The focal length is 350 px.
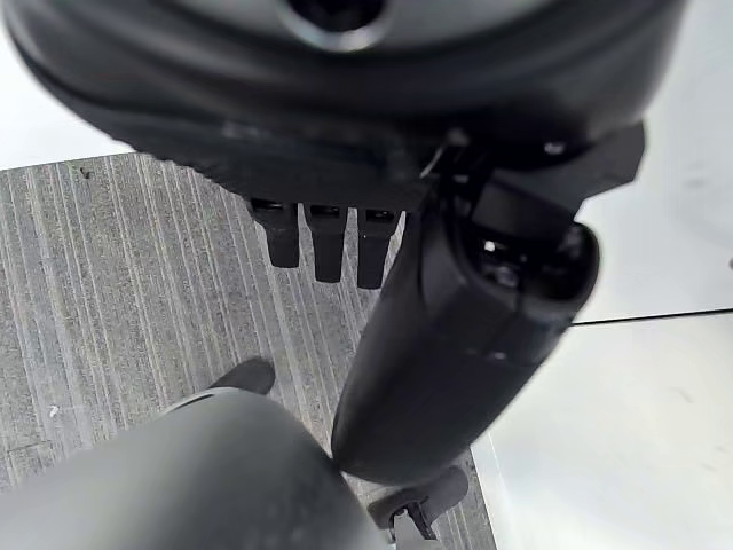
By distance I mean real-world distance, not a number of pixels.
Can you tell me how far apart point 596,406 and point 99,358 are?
2.231 ft

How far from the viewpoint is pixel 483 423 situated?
0.079 metres

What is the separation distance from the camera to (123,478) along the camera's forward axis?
0.205 ft

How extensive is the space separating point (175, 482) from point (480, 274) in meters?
0.064

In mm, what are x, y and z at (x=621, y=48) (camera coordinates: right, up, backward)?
(33, 33, -47)

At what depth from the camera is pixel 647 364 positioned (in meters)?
0.299

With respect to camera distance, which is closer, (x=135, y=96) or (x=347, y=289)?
(x=135, y=96)

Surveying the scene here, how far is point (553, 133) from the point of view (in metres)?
0.052

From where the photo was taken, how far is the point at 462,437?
8.3 cm

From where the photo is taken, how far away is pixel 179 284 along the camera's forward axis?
561mm

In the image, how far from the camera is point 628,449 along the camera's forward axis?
34.6cm

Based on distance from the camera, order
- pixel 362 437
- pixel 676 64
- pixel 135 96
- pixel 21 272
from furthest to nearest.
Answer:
1. pixel 21 272
2. pixel 676 64
3. pixel 362 437
4. pixel 135 96

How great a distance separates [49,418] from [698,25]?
0.821m

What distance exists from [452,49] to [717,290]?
0.284m

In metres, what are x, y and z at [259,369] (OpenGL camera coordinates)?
(-0.197, -0.129, -0.560)

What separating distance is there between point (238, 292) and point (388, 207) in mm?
563

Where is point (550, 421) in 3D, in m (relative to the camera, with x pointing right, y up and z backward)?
(0.228, -0.178, -0.469)

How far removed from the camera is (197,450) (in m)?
0.068

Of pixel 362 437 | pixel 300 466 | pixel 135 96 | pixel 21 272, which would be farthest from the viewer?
pixel 21 272

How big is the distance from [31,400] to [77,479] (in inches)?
25.47

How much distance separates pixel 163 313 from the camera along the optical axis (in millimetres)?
552

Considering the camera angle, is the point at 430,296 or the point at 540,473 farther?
the point at 540,473

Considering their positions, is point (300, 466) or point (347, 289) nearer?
point (300, 466)
